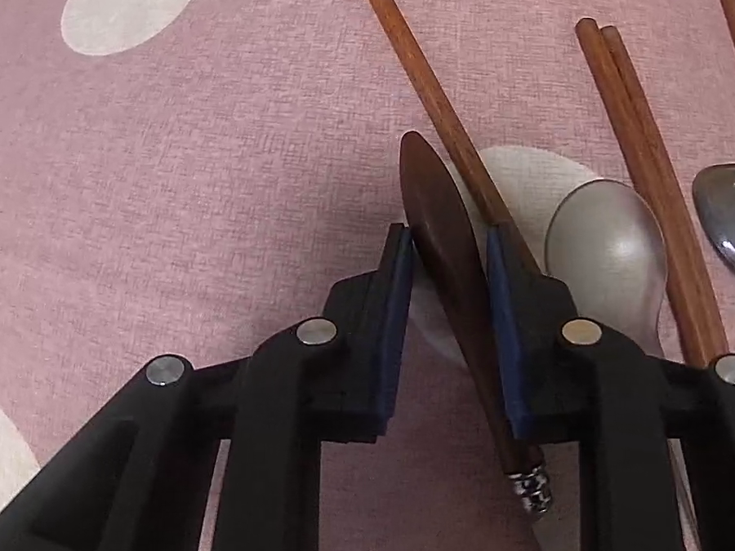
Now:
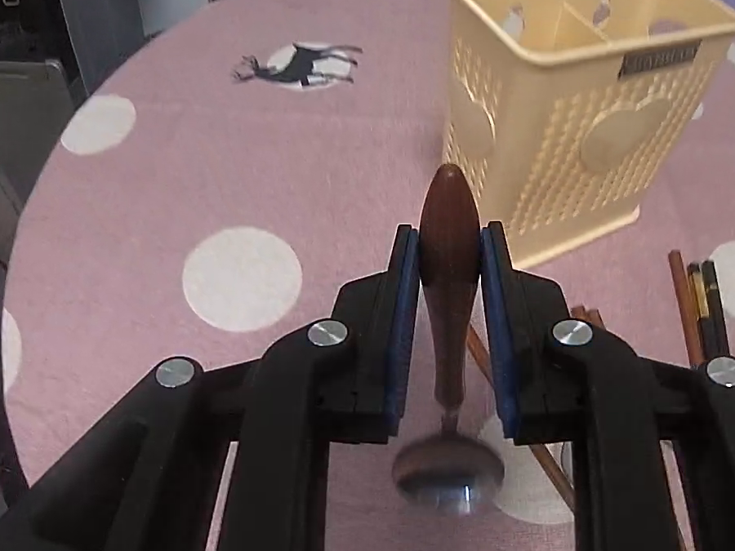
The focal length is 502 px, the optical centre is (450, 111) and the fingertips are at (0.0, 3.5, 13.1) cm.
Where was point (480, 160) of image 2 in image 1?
out of view
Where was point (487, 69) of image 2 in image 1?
out of view
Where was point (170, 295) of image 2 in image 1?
[47, 27]
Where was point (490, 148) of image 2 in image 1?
out of view
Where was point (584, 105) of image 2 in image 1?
out of view
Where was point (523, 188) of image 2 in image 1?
out of view
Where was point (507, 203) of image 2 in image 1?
out of view
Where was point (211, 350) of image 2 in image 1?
[68, 82]
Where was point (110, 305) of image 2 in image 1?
out of view
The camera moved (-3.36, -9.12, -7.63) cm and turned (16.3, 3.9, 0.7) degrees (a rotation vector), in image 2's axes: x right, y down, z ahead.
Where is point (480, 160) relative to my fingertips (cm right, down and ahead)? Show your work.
Same point in image 1: out of view, so can't triangulate
Depth by eye ≈ 22.7 cm
Right of the camera = (x − centre x) × depth / focal length = (480 − 450) × 22.7 / 502 = 1.4 cm
Down from the camera = (y − centre y) × depth / focal length = (160 − 111) × 22.7 / 502 = 2.2 cm
From the fingertips = (right, down, depth) − fingertips = (1.4, 2.2, 22.7) − (0.0, 3.5, 13.1) = (1.4, -1.3, 9.6) cm
Would closing now pinch that exact spot? no
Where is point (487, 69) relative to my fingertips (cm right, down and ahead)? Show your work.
Same point in image 1: out of view, so can't triangulate
Depth by eye ≈ 19.9 cm
Right of the camera = (x − centre x) × depth / focal length = (487 − 450) × 19.9 / 502 = 1.5 cm
Down from the camera = (y − centre y) × depth / focal length = (69 − 111) × 19.9 / 502 = -1.7 cm
From the fingertips = (right, down, depth) − fingertips = (1.5, -1.7, 19.9) − (0.0, 3.5, 13.1) = (1.5, -5.2, 6.8) cm
Would closing now pinch that exact spot? no
